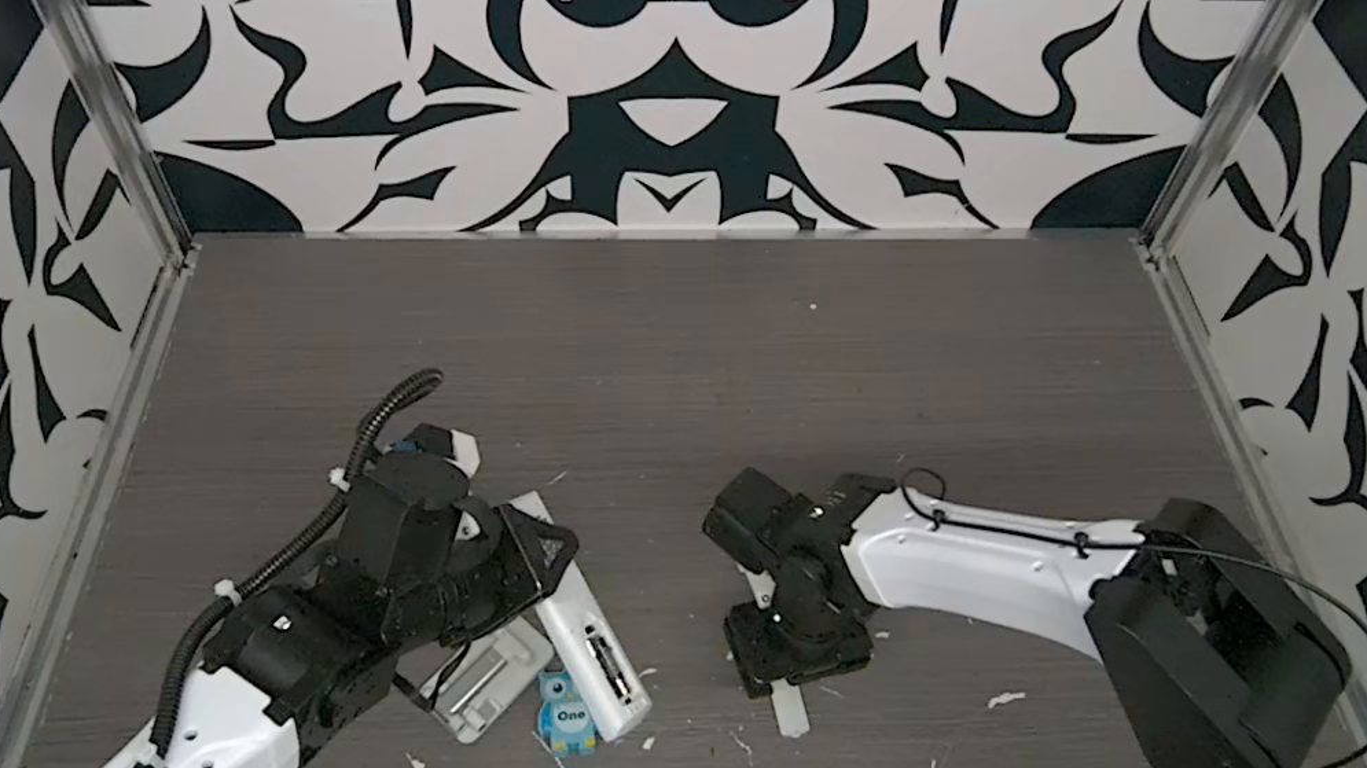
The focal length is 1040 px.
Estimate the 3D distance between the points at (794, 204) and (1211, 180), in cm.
46.3
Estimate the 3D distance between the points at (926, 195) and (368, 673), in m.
0.91
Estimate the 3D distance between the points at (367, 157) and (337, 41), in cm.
15.2
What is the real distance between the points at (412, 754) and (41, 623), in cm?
39.9
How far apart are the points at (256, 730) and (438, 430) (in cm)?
27.1
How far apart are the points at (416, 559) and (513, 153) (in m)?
0.68
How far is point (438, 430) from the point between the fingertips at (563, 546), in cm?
13.2
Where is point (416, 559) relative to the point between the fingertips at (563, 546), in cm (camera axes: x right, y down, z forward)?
-7.3, -2.8, -18.7
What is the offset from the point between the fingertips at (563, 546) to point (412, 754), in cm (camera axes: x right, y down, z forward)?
-12.8, 18.5, 6.9
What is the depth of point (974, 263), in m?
1.27
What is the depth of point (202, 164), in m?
1.19
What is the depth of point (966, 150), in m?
1.19
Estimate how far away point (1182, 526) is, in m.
0.52
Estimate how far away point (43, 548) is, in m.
1.02
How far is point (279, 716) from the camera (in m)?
0.52
